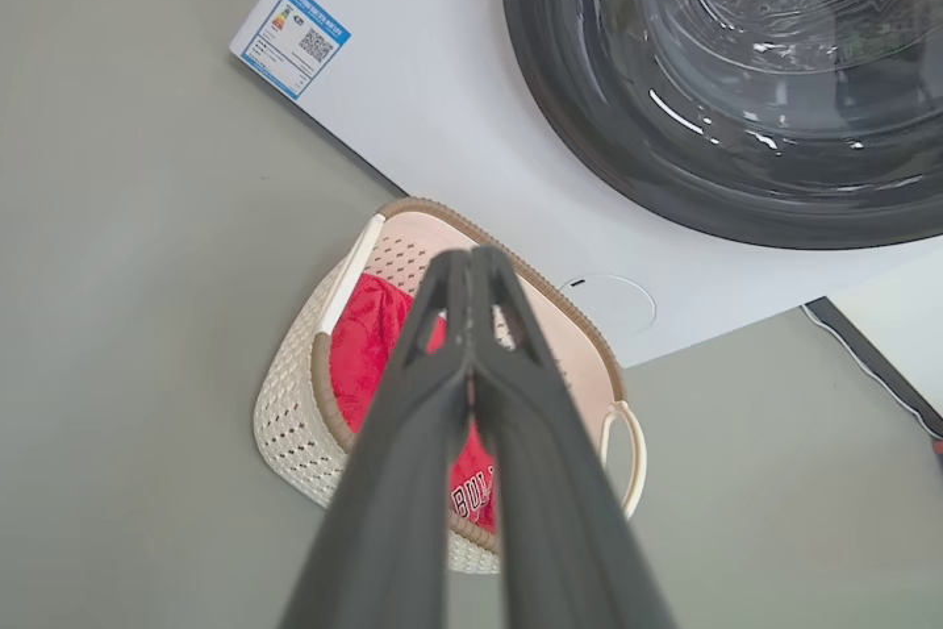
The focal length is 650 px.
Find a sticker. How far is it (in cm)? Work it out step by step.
Position in the image: (301, 37)
Endpoints: (266, 19), (322, 67)
Apparent span = sqrt((322 - 266)^2 + (67 - 19)^2) = 74 px
Real span ≈ 7.0 cm
Depth = focal length * real span / apparent span = 650 * 7.0 / 74 = 61.5 cm
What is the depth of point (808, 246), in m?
0.602
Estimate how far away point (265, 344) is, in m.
0.557
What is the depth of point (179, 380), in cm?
49.6
